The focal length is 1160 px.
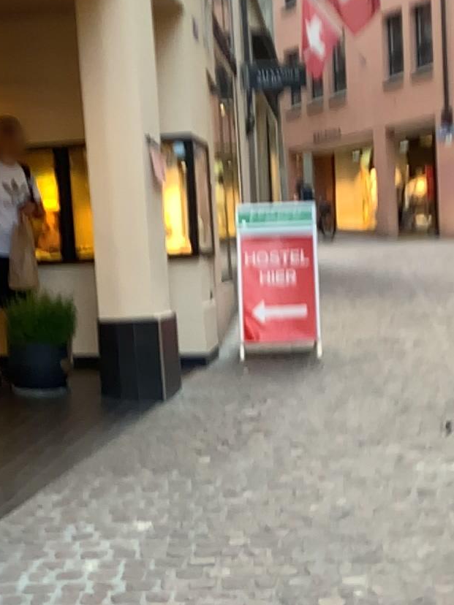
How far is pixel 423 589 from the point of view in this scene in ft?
12.1

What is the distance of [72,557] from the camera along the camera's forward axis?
413 cm

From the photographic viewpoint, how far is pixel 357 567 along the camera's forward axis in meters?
3.91

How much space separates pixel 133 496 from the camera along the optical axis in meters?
4.84
